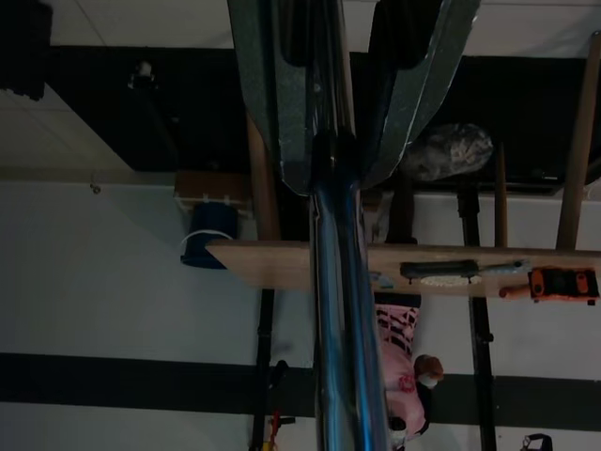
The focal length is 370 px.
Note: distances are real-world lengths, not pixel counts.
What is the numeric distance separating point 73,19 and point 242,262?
77.6 cm

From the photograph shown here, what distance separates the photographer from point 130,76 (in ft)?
3.841

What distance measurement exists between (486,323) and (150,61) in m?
1.442

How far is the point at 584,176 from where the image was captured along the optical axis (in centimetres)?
91.2

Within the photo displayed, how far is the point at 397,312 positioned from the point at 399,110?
1289mm

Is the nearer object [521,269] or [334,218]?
[334,218]

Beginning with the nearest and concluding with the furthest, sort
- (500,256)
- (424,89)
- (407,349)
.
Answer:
(424,89)
(500,256)
(407,349)

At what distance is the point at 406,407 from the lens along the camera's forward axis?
1.205 meters

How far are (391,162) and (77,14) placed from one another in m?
1.178

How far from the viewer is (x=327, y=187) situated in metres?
0.091

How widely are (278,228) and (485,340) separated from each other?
0.942 metres

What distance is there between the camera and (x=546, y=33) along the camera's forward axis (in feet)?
3.177

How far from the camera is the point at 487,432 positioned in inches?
50.95

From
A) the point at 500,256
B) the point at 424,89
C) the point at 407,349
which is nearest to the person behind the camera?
the point at 424,89

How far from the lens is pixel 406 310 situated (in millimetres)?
1300

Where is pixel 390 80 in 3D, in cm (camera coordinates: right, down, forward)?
(1.7, -2.8, 6.9)

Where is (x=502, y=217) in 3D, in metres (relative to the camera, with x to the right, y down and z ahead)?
(0.700, -0.046, 1.285)

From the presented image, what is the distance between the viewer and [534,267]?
0.880m

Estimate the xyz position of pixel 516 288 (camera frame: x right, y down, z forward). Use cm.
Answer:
(63.3, 17.1, 108.5)

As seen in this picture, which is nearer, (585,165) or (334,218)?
(334,218)

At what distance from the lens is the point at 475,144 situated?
1.336m

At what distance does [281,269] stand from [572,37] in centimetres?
98.5

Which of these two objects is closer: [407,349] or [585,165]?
[585,165]
